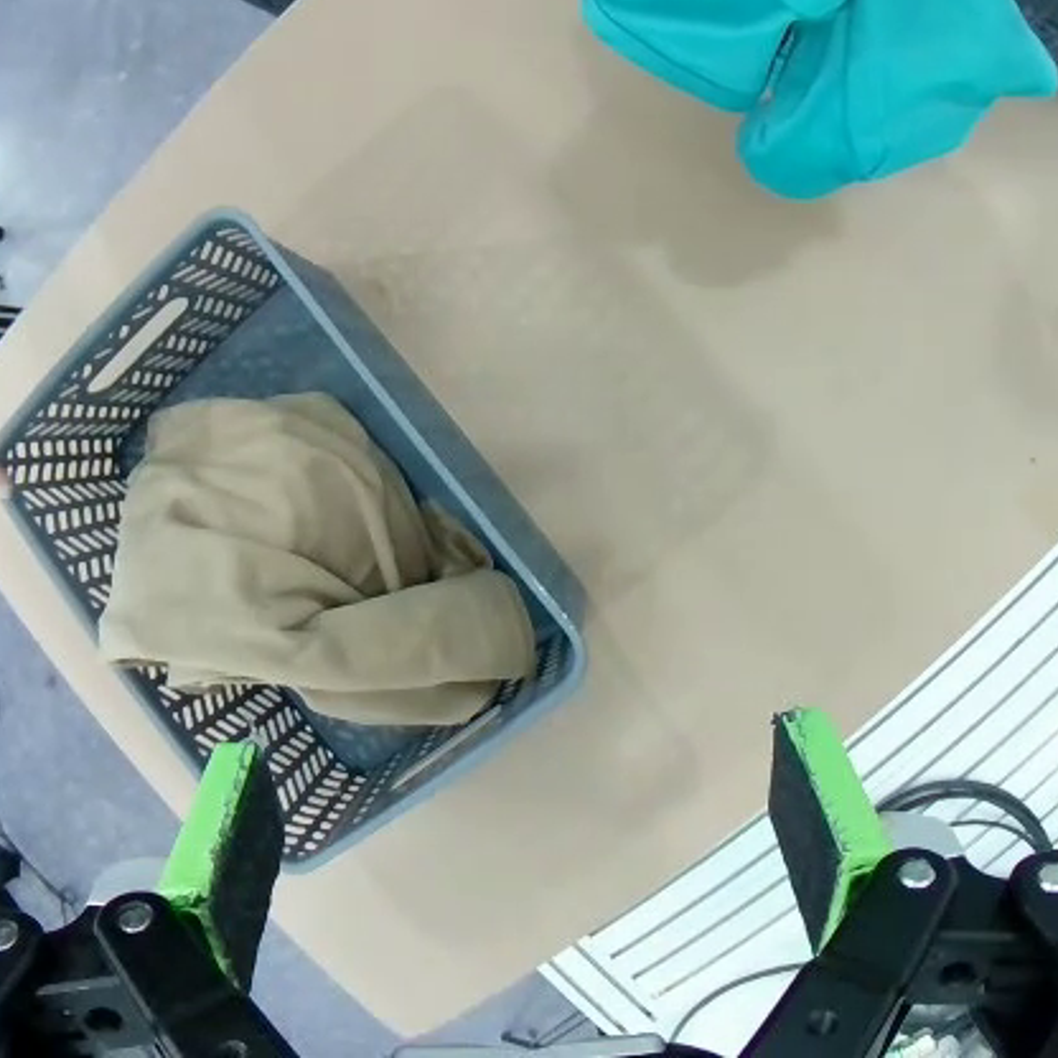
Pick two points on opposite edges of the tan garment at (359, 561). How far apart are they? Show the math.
Physical size ≈ 21.9 cm
Edge pixels: (122, 514), (516, 593)
Apparent size = √((516 − 122)² + (593 − 514)²) = 402 px
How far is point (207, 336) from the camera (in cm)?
56.4
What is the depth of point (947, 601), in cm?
51.0
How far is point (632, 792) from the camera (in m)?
0.553
